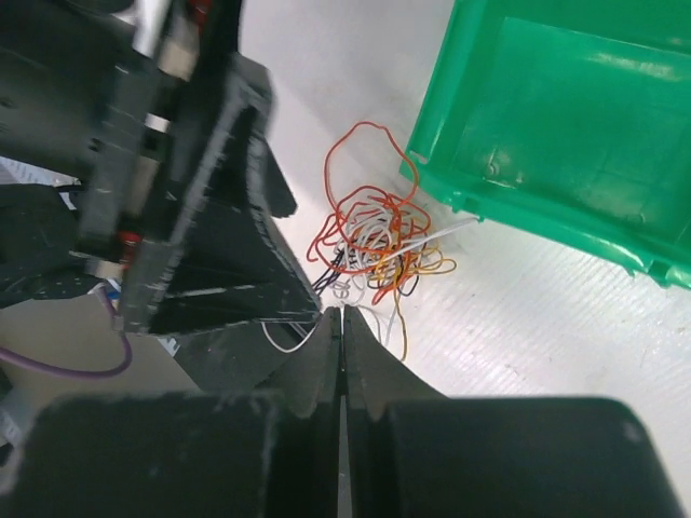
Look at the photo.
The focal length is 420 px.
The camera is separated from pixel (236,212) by 5.4in.
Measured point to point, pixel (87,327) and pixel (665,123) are 22.6in apart.
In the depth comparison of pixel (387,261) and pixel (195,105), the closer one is pixel (195,105).
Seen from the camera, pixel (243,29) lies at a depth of 13.3in.
